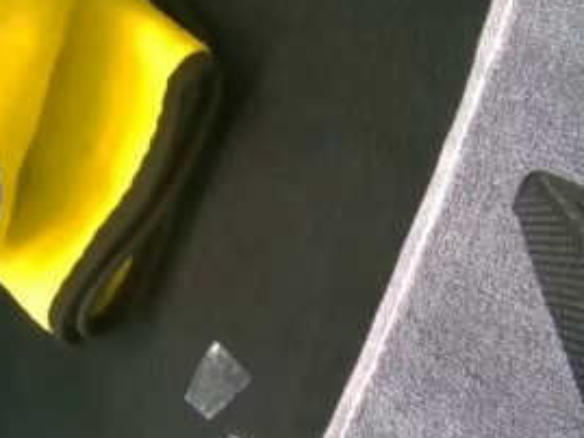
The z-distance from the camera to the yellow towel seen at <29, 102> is 250 mm.
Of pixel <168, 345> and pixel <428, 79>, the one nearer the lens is pixel <428, 79>.
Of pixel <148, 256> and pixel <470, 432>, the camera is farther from pixel <148, 256>.
